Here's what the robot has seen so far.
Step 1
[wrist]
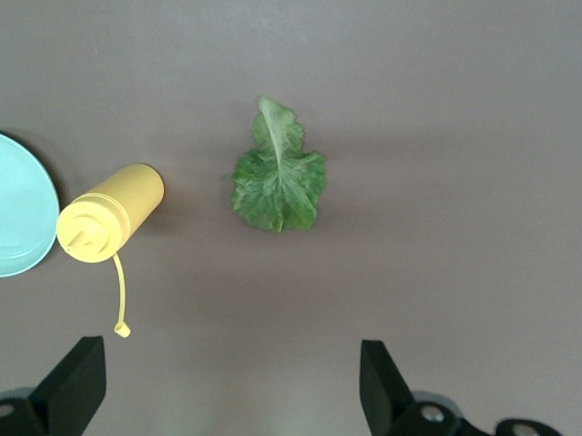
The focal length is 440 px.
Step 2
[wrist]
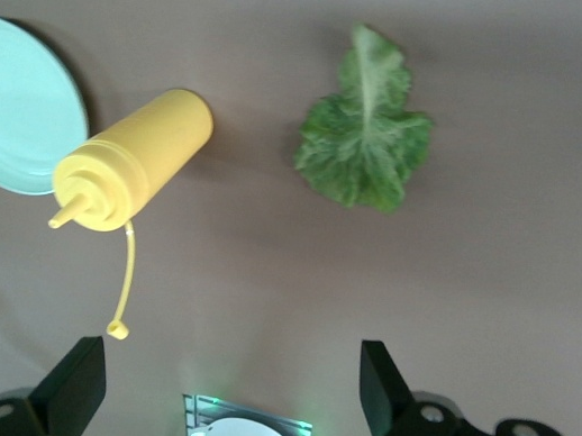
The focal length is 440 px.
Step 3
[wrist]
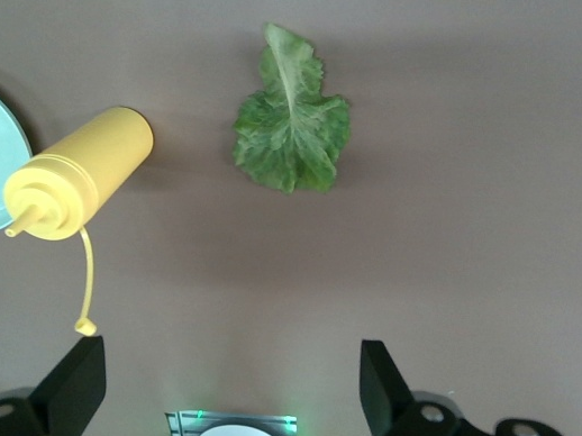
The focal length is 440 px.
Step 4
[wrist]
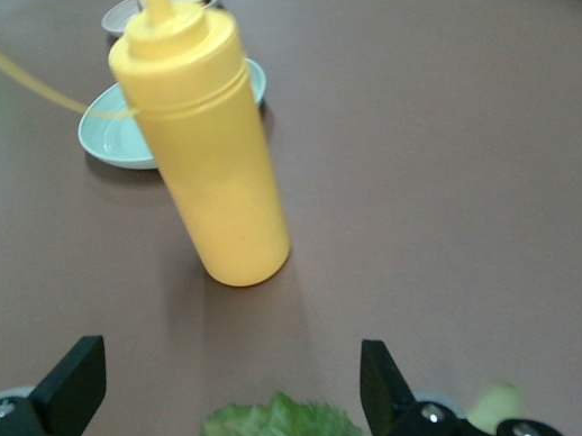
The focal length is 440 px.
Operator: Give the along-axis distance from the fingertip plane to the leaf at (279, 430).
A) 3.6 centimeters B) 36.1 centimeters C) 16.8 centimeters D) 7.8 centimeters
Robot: A
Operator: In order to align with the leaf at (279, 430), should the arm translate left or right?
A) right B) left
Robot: A
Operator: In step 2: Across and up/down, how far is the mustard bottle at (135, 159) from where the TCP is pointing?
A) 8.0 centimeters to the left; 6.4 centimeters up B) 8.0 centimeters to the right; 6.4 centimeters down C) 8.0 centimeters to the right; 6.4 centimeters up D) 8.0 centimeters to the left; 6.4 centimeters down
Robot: A
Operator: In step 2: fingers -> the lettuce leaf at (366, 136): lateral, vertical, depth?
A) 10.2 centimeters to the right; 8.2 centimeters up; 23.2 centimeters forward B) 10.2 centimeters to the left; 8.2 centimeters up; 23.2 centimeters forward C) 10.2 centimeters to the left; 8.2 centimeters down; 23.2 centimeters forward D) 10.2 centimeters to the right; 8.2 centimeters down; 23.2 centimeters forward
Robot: A
